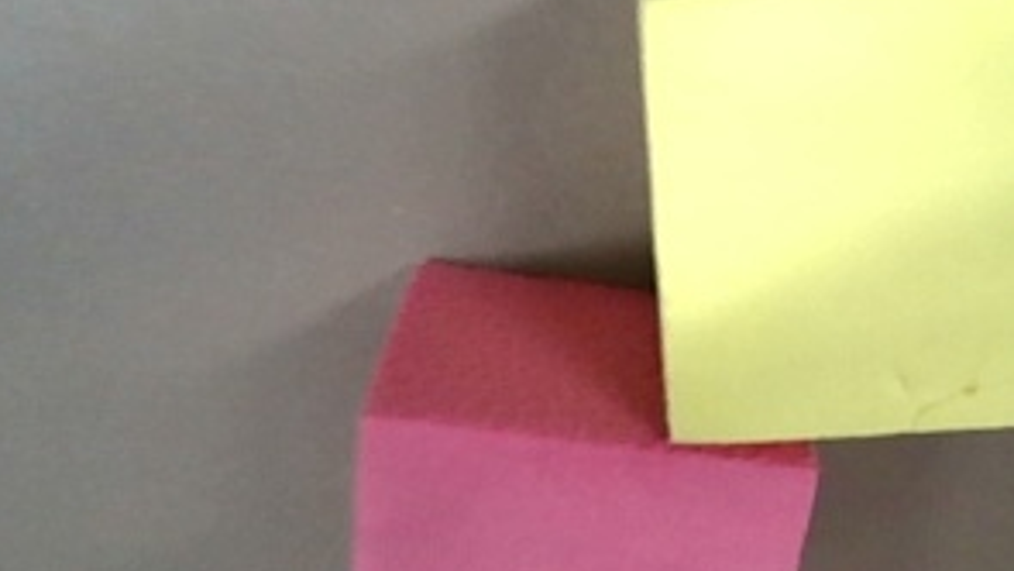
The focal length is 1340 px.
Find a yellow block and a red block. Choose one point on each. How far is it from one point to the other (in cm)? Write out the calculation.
Yellow block: pixel (912, 170), depth ≈ 15.9 cm
Red block: pixel (568, 565), depth ≈ 17.8 cm
Difference in the image plane ≈ 6.6 cm
Depth difference = 17.8 - 15.9 = 1.9 cm
Distance = √(difference in the image plane² + depth difference²) = √(6.6² + 1.9²) = 6.9 cm
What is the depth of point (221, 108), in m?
0.21
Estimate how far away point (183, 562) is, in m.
0.24
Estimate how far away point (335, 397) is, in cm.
23.3
